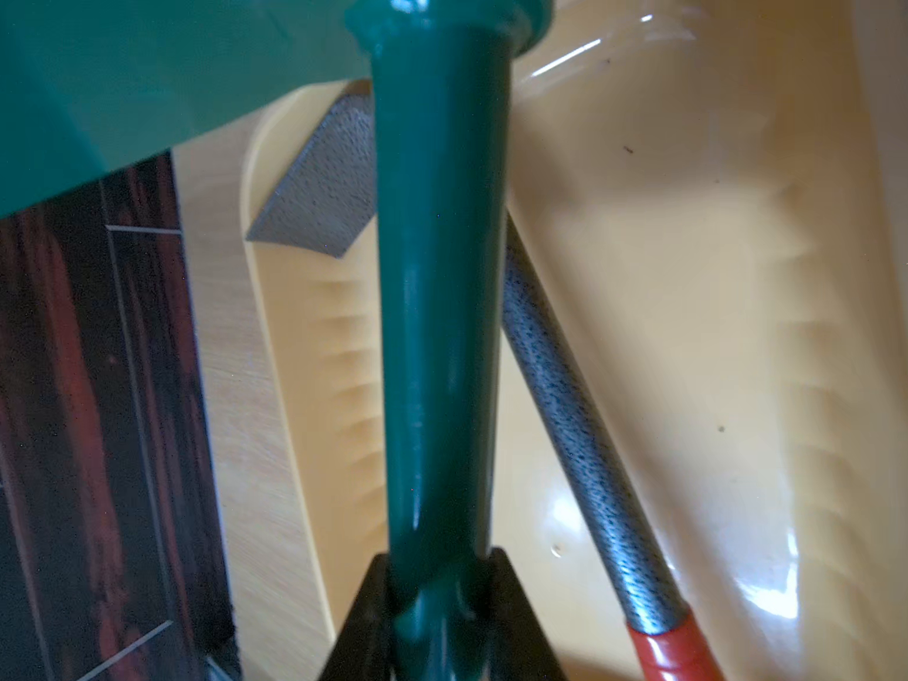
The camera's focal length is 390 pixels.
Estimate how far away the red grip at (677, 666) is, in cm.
12.6
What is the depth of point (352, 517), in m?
0.235
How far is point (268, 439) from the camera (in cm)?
37.1
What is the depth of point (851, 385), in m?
0.140
